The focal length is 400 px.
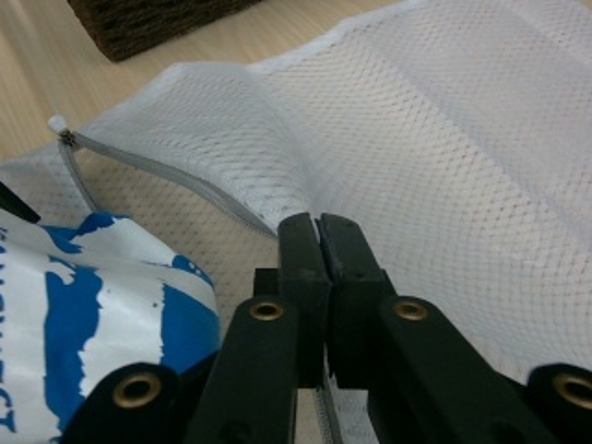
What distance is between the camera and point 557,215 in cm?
24.3

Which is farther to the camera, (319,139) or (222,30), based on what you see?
(222,30)

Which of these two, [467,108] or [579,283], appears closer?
[579,283]

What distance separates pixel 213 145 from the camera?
20.3 centimetres

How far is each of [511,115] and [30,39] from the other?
364 mm

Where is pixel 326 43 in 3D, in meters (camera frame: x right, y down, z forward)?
(0.023, -0.134, 0.303)

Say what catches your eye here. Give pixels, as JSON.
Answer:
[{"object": "mesh", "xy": [195, 111]}]

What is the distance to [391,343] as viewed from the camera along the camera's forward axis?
6.6 centimetres

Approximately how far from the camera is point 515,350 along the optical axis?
0.207 m

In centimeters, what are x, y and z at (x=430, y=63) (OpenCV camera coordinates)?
(9.8, -11.6, 29.8)

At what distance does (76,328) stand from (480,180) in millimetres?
234

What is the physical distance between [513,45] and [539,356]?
230mm

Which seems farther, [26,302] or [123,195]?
[123,195]

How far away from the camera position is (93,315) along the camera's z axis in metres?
0.104

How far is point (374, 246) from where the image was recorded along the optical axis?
0.232 meters

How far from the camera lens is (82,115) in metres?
0.273

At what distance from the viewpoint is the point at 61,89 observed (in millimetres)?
283

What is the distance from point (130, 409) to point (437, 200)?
226mm
